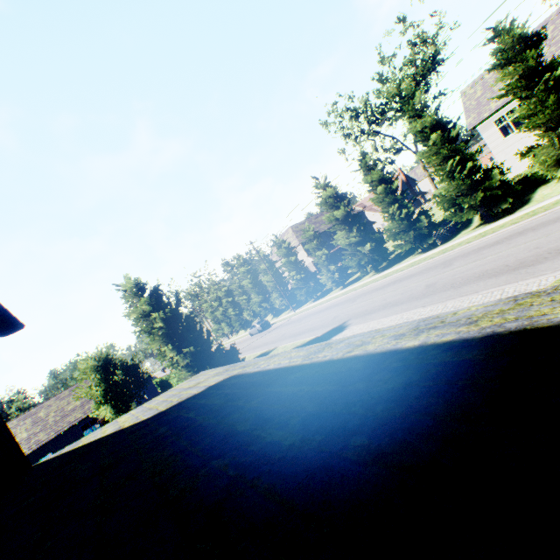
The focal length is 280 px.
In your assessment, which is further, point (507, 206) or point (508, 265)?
point (507, 206)

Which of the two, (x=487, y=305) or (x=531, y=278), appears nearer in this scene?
(x=487, y=305)

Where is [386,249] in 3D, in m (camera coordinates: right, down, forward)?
(11.53, -3.27, 30.36)

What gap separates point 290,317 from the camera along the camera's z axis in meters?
37.5

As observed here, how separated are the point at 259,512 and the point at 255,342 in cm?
3426

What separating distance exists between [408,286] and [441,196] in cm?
967

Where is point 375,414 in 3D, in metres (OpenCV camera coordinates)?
(0.58, 0.81, 1.70)

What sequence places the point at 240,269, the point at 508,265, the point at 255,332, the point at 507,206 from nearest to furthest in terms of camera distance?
the point at 508,265, the point at 507,206, the point at 255,332, the point at 240,269

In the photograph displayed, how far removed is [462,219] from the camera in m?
20.9

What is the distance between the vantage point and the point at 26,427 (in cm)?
3303

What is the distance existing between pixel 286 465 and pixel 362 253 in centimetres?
2981

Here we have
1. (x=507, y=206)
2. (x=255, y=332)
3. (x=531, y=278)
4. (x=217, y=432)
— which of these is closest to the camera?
(x=217, y=432)

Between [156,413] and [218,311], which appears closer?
[156,413]

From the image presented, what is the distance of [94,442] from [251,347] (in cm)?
2795

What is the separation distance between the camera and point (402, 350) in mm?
2799

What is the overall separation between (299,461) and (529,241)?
53.6 ft

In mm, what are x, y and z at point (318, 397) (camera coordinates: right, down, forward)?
(333, 1029, 2447)

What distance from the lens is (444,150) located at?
66.5 feet

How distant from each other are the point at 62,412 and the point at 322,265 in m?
36.6

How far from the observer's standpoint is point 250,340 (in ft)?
129

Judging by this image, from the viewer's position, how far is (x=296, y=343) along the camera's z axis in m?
21.0

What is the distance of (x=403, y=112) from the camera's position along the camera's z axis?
42.2 meters

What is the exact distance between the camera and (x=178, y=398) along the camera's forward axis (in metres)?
6.53
